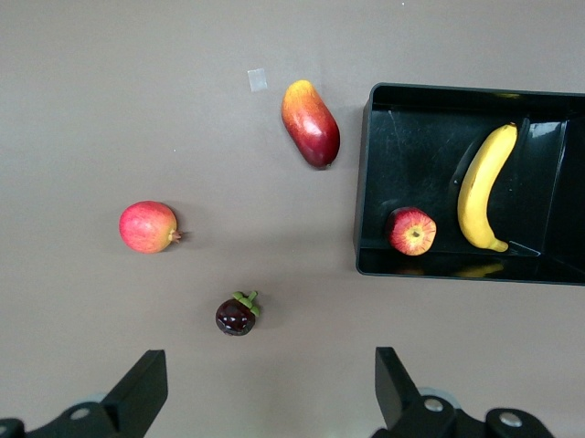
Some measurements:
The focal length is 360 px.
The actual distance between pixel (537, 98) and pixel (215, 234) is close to 0.475 m.
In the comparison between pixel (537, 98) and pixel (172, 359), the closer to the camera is pixel (537, 98).
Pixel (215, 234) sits 0.559 m from the camera.
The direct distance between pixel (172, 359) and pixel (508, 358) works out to 0.576 m.
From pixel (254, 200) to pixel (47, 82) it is 0.348 m.
